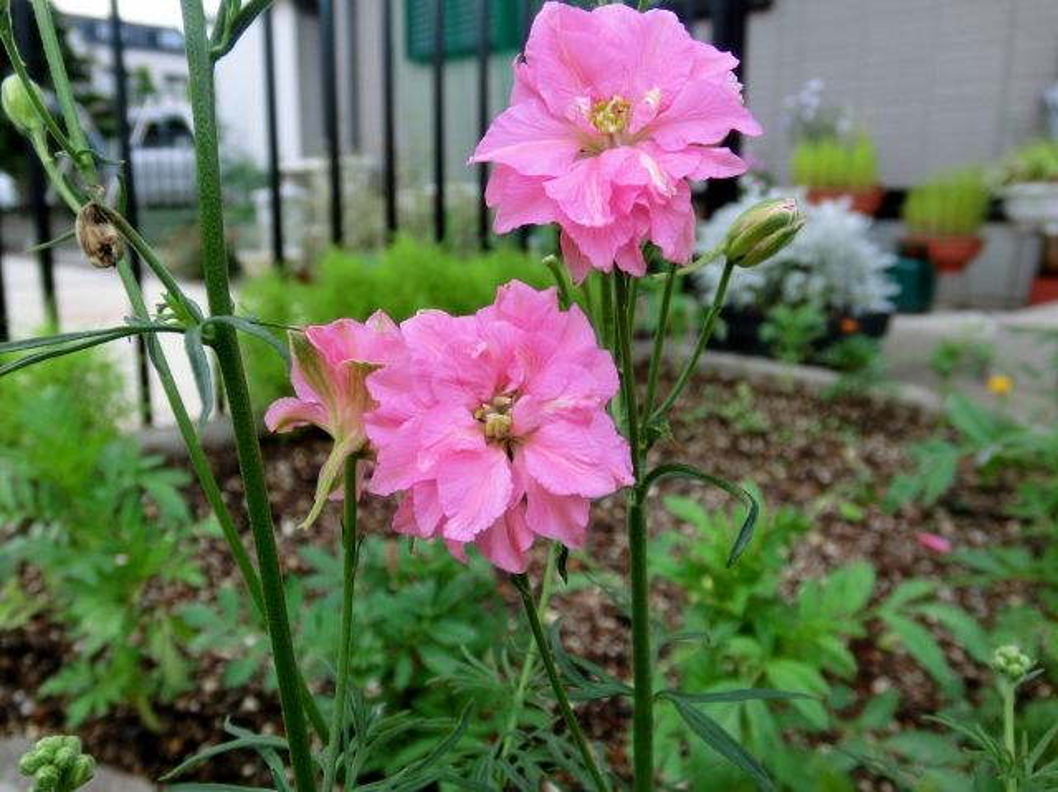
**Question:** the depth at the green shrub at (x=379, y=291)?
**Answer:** 1.78m.

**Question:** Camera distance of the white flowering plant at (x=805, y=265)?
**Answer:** 2.22m.

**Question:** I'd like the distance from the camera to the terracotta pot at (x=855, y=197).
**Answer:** 2.95m.

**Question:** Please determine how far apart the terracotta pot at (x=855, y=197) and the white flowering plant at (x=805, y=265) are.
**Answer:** 0.80m.

